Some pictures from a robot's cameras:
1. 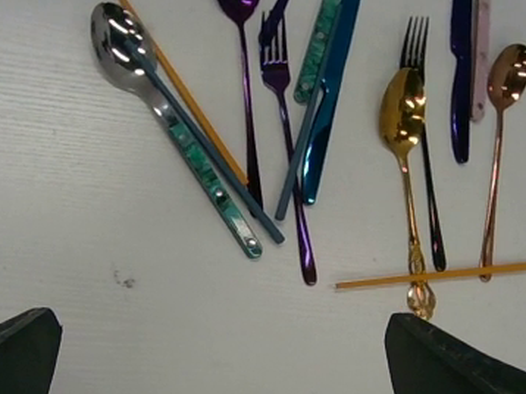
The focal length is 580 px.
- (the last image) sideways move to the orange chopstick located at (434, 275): right 16.0 cm
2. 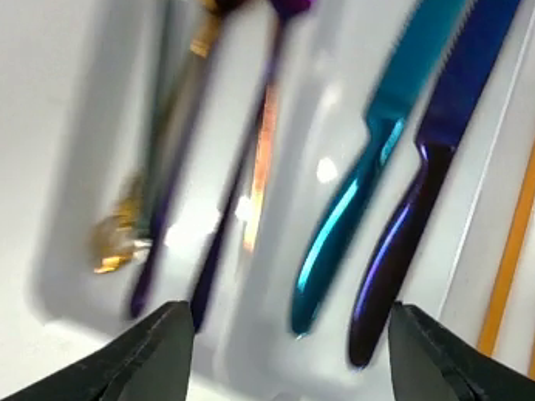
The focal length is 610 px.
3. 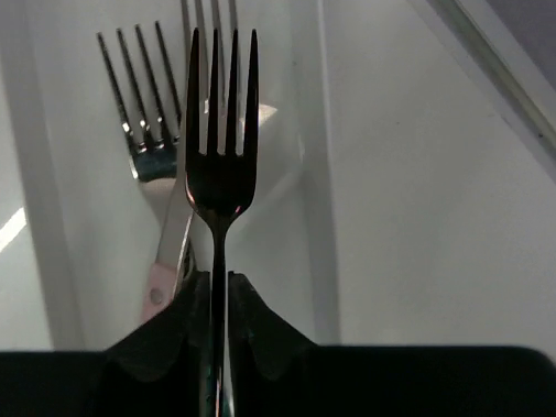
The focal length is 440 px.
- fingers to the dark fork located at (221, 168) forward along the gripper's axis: 2.3 cm
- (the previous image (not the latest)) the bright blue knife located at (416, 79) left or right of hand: right
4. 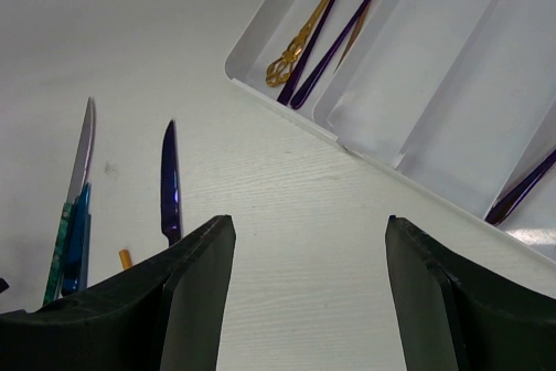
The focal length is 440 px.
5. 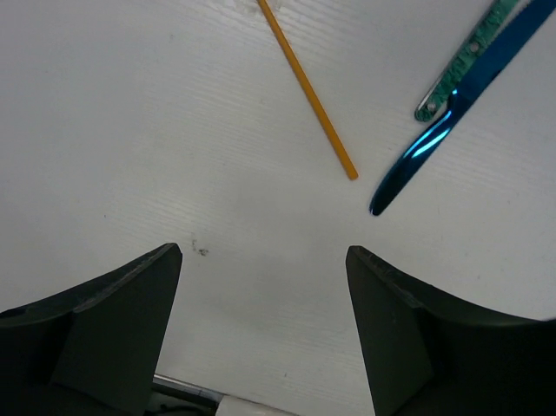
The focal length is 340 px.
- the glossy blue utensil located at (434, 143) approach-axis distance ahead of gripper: 11.9 cm
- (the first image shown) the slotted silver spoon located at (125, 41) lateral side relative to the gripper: left
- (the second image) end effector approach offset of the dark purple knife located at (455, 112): 12.2 cm
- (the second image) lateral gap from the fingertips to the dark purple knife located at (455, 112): right 6.9 cm
